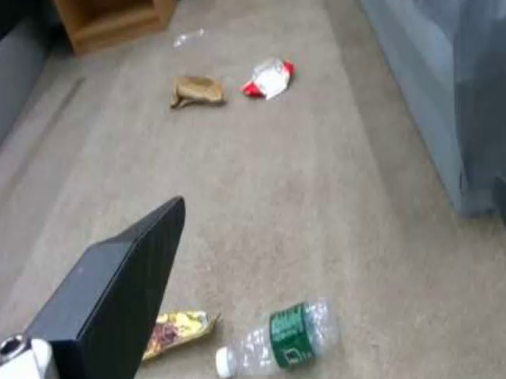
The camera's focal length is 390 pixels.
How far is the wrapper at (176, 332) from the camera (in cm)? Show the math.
Physical size ≈ 5.8 cm
Edges: (168, 312), (182, 344)
Size in pixels = √((182 − 168)² + (344 − 312)²) = 35 px
Distance from the camera = focal length × physical size / size in pixels = 390 × 5.8 / 35 = 64.6 cm
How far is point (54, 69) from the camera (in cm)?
158.9
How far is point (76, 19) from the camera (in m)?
1.65
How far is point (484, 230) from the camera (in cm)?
65.4
